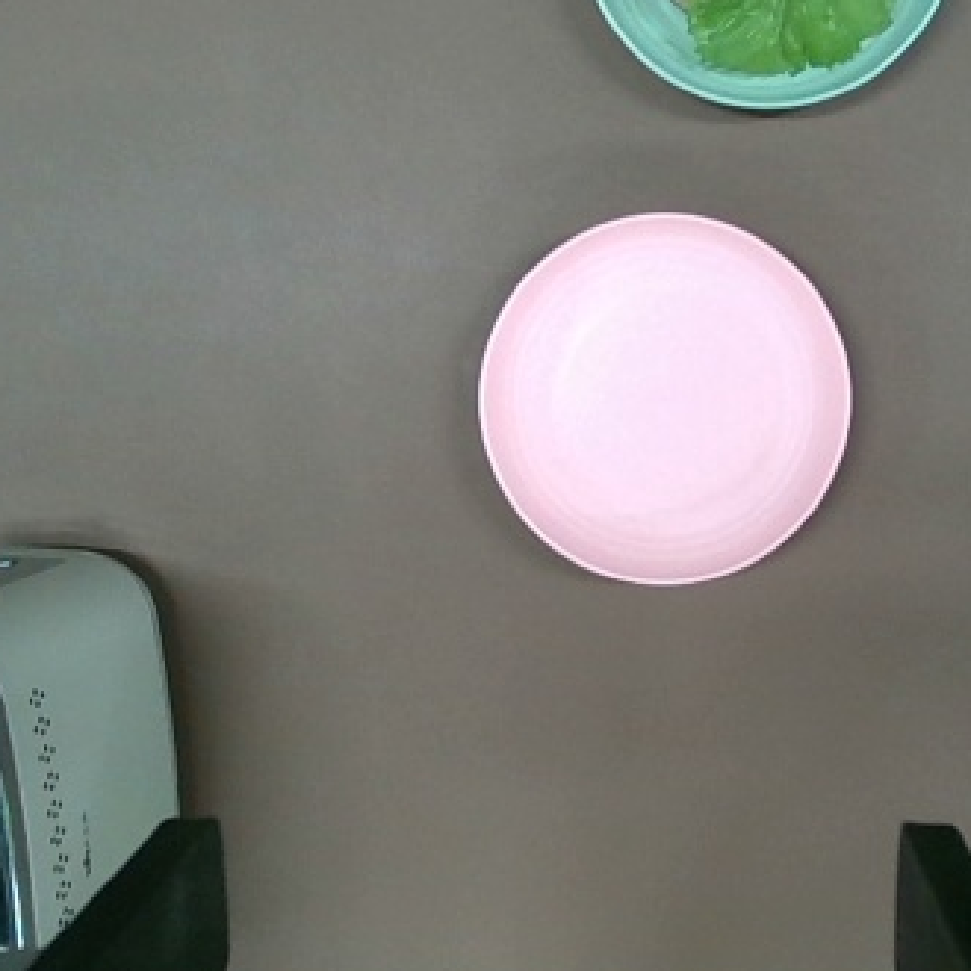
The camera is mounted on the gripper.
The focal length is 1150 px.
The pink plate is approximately 7.9 inches in width.
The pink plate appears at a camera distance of 25.0 inches.
